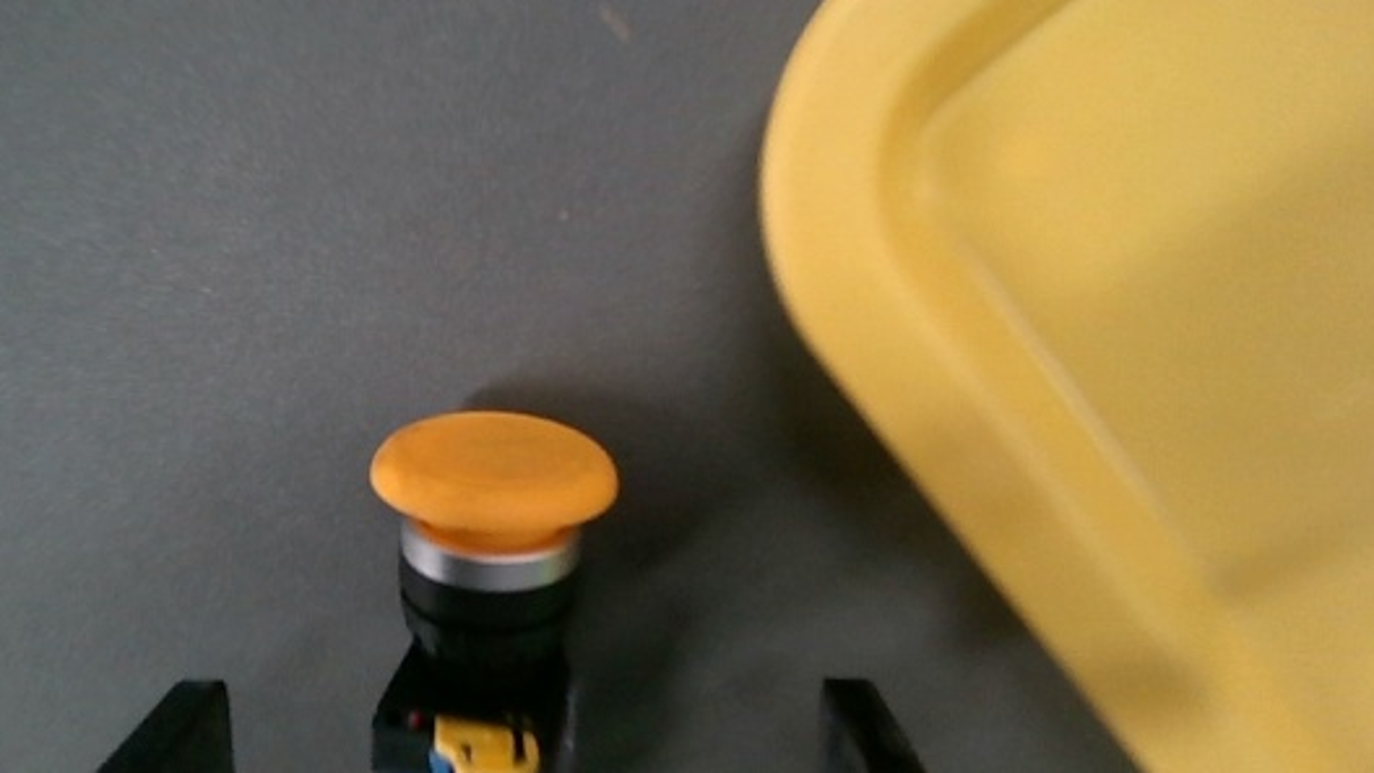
Seen from the wrist camera, is moving the yellow tray located at [1081, 167] toward the yellow-capped button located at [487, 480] a move to the right or to the left?
left
Direction in the image for moving the yellow tray located at [1081, 167] to the yellow-capped button? Answer up or down.
down
